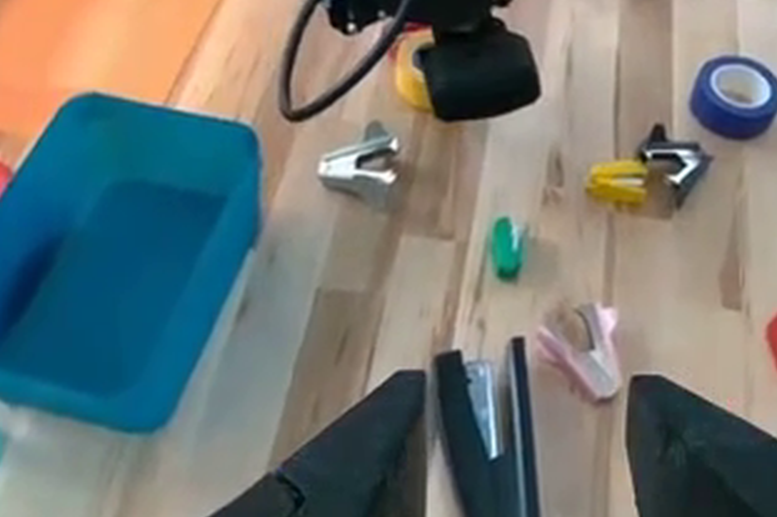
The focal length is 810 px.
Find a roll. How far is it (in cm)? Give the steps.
Pixel: (738, 91)
Edges: (696, 77), (774, 116)
Apparent span = √((774 - 696)² + (116 - 77)²) = 87 px
Real span ≈ 6.2 cm
Distance from the camera = focal length × real span / apparent span = 810 × 6.2 / 87 = 57.7 cm
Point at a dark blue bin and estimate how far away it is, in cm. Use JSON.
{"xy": [71, 310], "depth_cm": 48.5}
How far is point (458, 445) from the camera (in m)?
0.427
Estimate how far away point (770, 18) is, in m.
0.674
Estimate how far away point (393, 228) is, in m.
0.534
